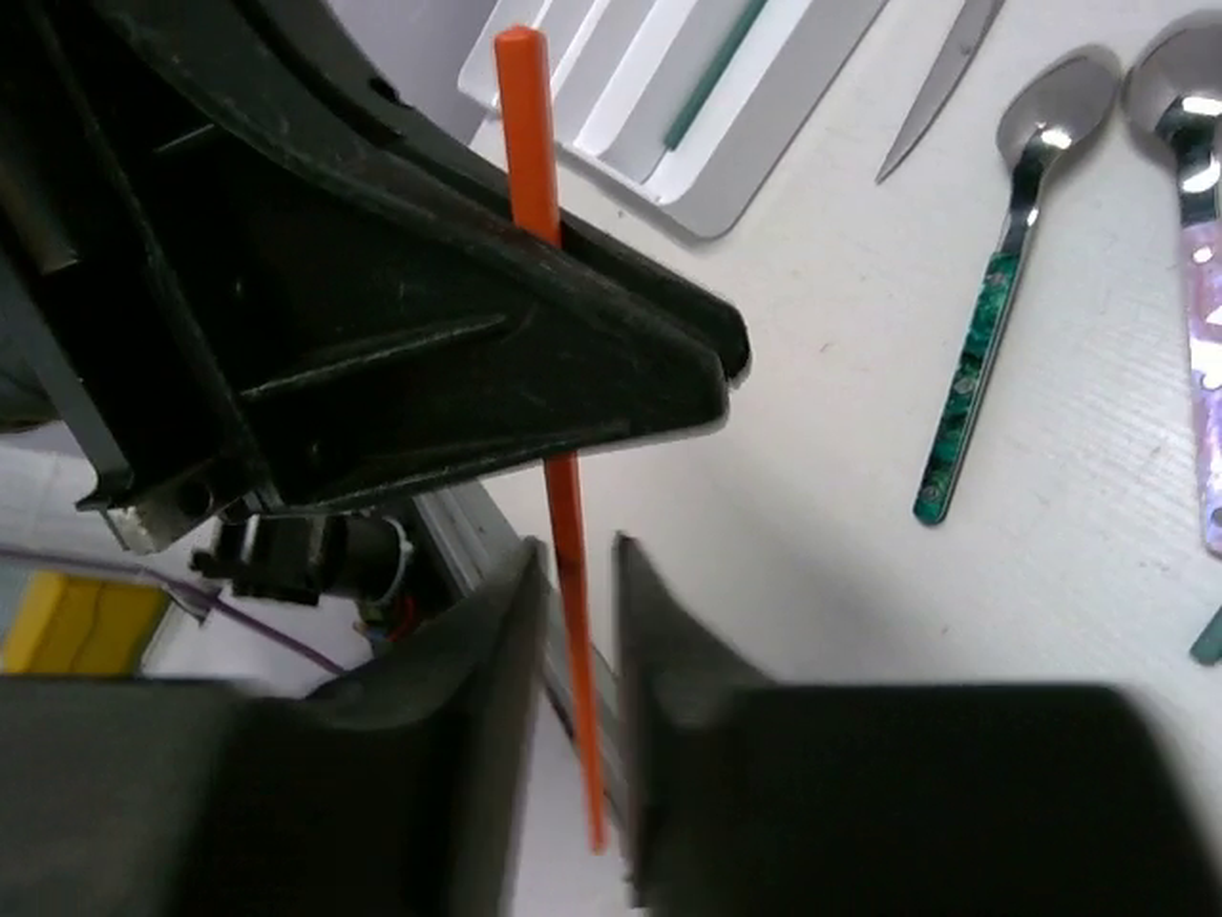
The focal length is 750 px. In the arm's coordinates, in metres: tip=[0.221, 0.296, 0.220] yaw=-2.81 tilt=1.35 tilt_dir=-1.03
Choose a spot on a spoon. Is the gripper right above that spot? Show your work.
Spoon: at (1058, 113)
Where the gripper would land: (579, 553)
Error right in the picture ≈ 0.080 m
Error up in the picture ≈ 0.209 m
Picture right, in the arm's axes = (cos(yaw), sin(yaw)) = (cos(-2.81), sin(-2.81)) = (-0.946, -0.326)
Picture up, in the arm's axes = (-sin(yaw), cos(yaw)) = (0.326, -0.946)
Move = error right × picture right + error up × picture up = 0.080 × (-0.946, -0.326) + 0.209 × (0.326, -0.946) = (-0.008, -0.224) m
New position = tip + move = (0.221, 0.296) + (-0.008, -0.224) = (0.213, 0.072) m
Length of the move = √((-0.008)² + (-0.224)²) = 0.224 m
Lined up (within 0.02 m)? 0.224 ≥ 0.02, so no
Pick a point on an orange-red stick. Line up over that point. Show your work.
Orange-red stick: at (524, 71)
Where the gripper would land: (579, 553)
Error right in the picture ≈ 0.041 m, after correcting for the viewing angle (in raw pixels, the point is left of the landing spot)
Error up in the picture ≈ 0.052 m
Picture right, in the arm's axes = (cos(yaw), sin(yaw)) = (cos(-2.81), sin(-2.81)) = (-0.946, -0.326)
Picture up, in the arm's axes = (-sin(yaw), cos(yaw)) = (0.326, -0.946)
Move = error right × picture right + error up × picture up = 0.041 × (-0.946, -0.326) + 0.052 × (0.326, -0.946) = (-0.022, -0.063) m
New position = tip + move = (0.221, 0.296) + (-0.022, -0.063) = (0.199, 0.233) m
Length of the move = √((-0.022)² + (-0.063)²) = 0.067 m
Lined up before moving (within 0.02 m)? 0.067 ≥ 0.02, so no
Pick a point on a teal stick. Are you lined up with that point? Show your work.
Teal stick: at (711, 77)
Where the gripper would land: (579, 553)
Error right in the picture ≈ -0.084 m, after correcting for the viewing angle (in raw pixels, the point is right of the landing spot)
Error up in the picture ≈ 0.358 m
Picture right, in the arm's axes = (cos(yaw), sin(yaw)) = (cos(-2.81), sin(-2.81)) = (-0.946, -0.326)
Picture up, in the arm's axes = (-sin(yaw), cos(yaw)) = (0.326, -0.946)
Move = error right × picture right + error up × picture up = -0.084 × (-0.946, -0.326) + 0.358 × (0.326, -0.946) = (0.196, -0.311) m
New position = tip + move = (0.221, 0.296) + (0.196, -0.311) = (0.417, -0.015) m
Length of the move = √(0.196² + (-0.311)²) = 0.368 m
Lined up (within 0.02 m)? 0.368 ≥ 0.02, so no
